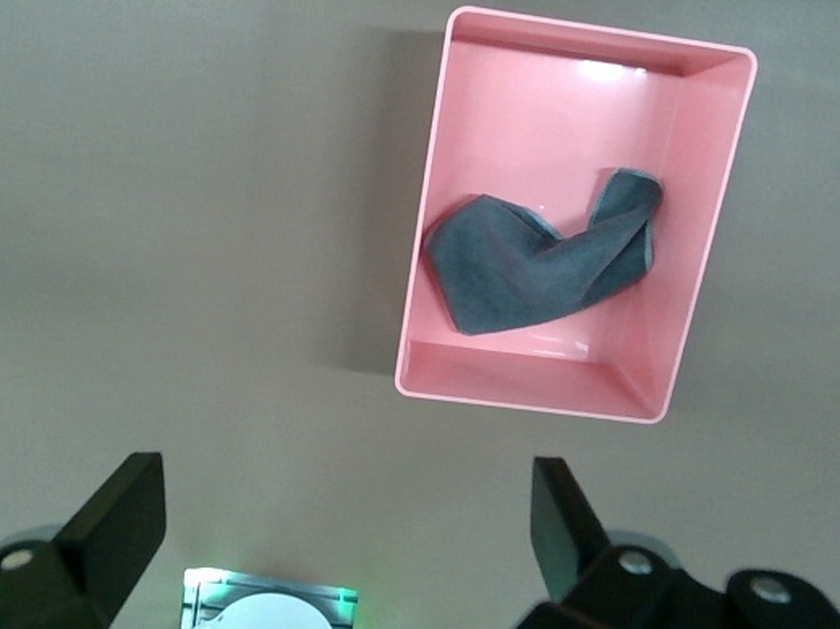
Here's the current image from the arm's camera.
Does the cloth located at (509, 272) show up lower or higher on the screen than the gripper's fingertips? Higher.
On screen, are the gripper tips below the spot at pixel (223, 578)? No.
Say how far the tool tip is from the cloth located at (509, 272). 0.434 meters.
